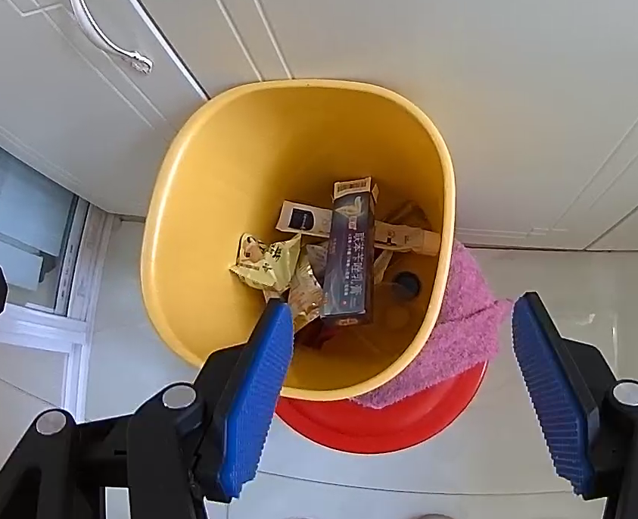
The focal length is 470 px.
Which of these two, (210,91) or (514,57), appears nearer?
(514,57)

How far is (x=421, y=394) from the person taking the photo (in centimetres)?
48.6

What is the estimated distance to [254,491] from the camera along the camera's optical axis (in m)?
0.752

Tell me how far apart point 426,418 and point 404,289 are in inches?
6.13

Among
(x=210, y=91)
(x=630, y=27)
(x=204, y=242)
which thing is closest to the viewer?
(x=630, y=27)

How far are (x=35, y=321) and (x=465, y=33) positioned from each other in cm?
85.8

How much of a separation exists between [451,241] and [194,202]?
20.9cm

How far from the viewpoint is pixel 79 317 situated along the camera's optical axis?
87.0 centimetres

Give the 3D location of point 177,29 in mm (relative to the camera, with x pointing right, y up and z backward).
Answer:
(-101, 146, -274)

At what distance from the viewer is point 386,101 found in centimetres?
29.5

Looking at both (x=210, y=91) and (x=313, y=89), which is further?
(x=210, y=91)

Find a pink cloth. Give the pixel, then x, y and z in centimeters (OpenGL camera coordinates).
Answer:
(469, 317), at (16.1, -6.6, -48.8)

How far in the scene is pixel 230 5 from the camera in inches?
9.60

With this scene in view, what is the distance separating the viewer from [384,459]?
2.342ft

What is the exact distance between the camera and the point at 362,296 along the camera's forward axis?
1.261 feet

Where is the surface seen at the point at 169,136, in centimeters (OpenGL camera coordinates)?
(-15.8, 11.9, -45.2)

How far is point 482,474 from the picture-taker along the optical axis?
669 millimetres

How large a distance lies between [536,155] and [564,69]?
5.35 inches
